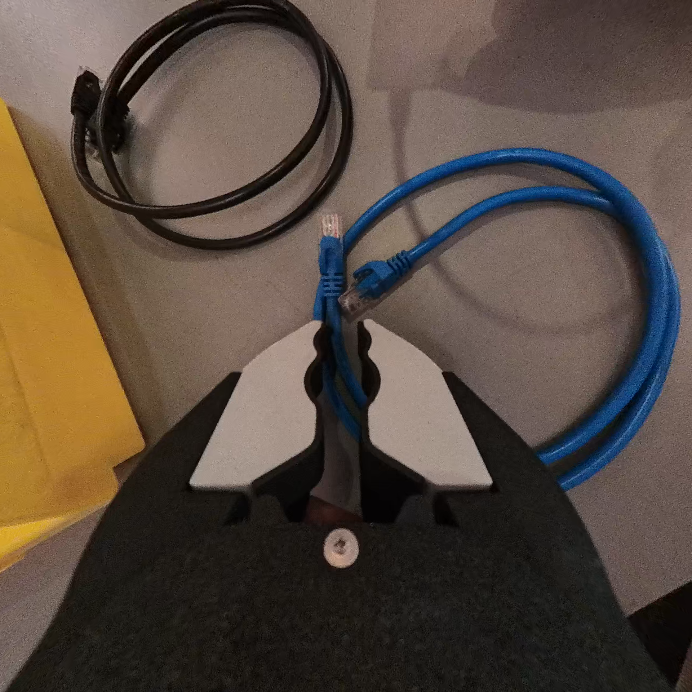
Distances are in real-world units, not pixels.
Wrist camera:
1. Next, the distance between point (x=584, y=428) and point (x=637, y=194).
11.0 centimeters
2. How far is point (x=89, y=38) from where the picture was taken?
19.7 centimeters
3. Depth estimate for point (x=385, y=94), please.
15.9 centimeters
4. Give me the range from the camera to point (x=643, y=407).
12.0 centimeters
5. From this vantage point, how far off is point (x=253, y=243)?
15.9 centimeters
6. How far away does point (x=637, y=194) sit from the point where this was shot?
13.4 centimeters
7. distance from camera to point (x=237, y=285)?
16.3 centimeters
